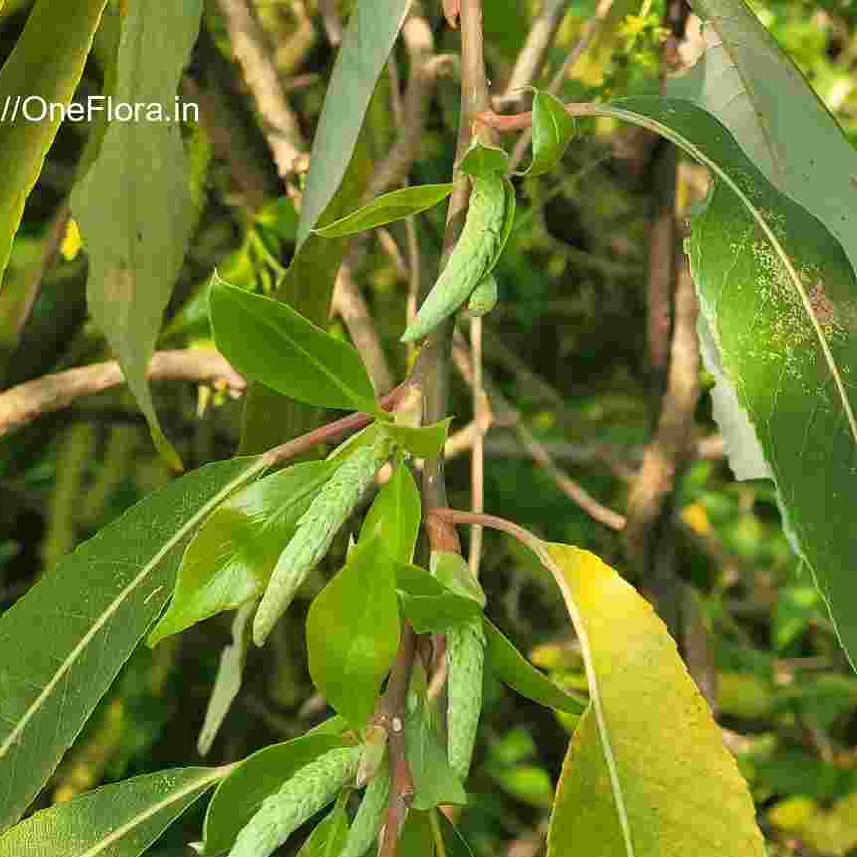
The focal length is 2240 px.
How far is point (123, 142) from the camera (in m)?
0.441
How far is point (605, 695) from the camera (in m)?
0.380
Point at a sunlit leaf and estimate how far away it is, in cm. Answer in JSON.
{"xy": [387, 209], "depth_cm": 36.7}
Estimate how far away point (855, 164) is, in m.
0.428
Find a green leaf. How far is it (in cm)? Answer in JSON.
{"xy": [354, 633], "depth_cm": 34.1}
